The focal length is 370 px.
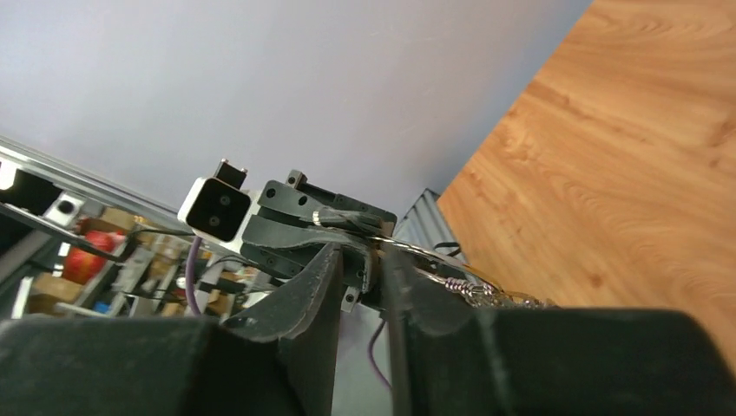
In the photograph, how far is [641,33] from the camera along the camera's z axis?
452mm

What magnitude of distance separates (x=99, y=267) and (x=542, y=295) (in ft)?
15.523

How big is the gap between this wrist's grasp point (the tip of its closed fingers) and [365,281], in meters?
0.097

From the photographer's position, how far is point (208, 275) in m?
0.738

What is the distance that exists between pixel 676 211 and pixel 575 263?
10.1 centimetres

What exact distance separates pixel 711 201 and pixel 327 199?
32.1cm

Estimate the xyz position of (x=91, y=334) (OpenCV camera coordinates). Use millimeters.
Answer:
(-25, 12, 34)

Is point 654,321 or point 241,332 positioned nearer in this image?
point 654,321

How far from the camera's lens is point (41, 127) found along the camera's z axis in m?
0.628

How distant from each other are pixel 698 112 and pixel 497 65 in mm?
339

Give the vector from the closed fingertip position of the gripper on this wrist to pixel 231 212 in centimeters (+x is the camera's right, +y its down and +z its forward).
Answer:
(-9.9, -1.3, 14.4)

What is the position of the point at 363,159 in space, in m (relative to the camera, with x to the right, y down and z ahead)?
(-0.002, -0.088, 0.715)

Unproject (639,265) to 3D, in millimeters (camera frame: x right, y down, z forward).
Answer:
(251, 55, 337)

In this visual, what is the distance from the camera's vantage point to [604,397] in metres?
0.029

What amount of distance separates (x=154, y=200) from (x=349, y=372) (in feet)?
1.649

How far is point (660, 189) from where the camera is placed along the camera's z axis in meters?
0.350

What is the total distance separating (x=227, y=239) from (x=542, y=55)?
60.5 centimetres

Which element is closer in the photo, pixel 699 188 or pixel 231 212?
pixel 231 212

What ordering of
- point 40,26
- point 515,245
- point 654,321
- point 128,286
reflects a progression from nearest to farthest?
point 654,321 < point 515,245 < point 40,26 < point 128,286

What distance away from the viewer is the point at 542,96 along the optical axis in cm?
56.6

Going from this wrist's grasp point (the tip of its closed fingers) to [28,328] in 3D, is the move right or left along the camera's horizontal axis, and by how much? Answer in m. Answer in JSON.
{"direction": "left", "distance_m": 0.025}

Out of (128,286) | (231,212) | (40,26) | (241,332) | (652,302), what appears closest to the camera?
(241,332)

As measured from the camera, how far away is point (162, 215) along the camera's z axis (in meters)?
0.718

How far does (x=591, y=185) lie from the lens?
42.1 cm

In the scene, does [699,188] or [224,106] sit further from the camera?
[224,106]

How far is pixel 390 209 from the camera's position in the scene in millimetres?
781

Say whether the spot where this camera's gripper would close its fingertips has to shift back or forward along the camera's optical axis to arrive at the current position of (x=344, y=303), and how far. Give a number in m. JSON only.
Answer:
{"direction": "forward", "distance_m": 0.118}
